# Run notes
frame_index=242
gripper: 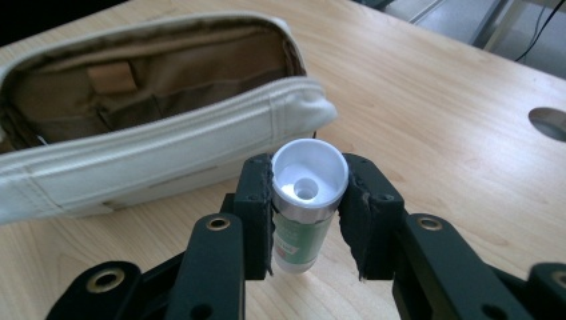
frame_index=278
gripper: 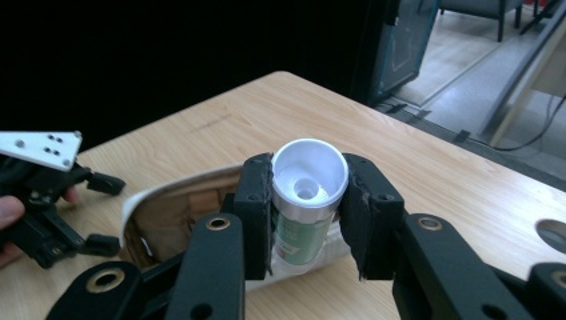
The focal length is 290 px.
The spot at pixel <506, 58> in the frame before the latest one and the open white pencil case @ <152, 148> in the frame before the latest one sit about 180.0 cm from each other.
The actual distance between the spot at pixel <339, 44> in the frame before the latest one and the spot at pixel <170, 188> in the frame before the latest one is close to 27.5 cm.
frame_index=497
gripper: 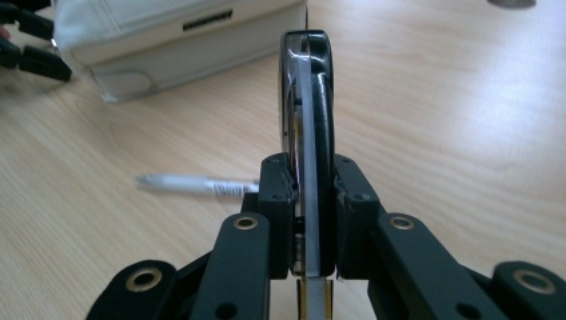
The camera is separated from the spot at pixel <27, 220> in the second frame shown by 25.5 cm.
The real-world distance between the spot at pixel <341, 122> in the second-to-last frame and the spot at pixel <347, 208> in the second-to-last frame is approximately 43.1 cm.
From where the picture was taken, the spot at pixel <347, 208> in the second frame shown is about 9.2 cm away.
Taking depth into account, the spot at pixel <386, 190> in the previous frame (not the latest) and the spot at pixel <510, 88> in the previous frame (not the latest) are 184.7 cm apart.
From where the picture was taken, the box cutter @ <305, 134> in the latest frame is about 8.8 cm away.
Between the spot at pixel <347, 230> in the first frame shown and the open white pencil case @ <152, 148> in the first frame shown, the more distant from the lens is the open white pencil case @ <152, 148> in the first frame shown.
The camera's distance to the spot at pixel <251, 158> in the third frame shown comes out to 21.1 cm.
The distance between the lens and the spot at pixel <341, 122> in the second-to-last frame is 50.6 cm.
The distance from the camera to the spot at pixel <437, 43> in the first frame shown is 37.3 cm.
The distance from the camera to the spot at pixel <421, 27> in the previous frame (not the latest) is 163.0 cm.
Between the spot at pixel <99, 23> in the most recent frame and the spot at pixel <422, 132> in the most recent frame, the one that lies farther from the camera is the spot at pixel <422, 132> in the most recent frame.
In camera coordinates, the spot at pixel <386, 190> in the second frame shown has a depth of 8.0 cm.
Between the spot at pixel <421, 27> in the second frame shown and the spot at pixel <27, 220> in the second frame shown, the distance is 188.6 cm.
